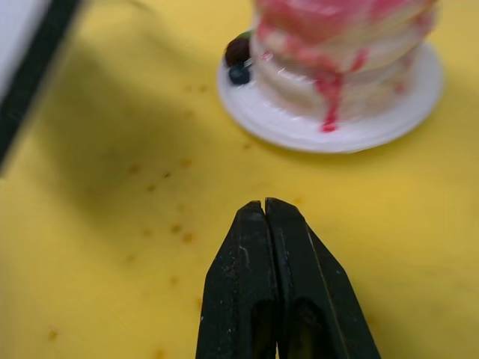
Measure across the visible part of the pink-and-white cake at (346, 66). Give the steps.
Actual size ≈ 7.5 cm
Opposite edges: (254, 66), (412, 66)
Size in pixels = 412 - 254 = 158 px
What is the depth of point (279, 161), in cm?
15.2
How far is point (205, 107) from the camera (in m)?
0.178
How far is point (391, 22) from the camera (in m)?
0.107
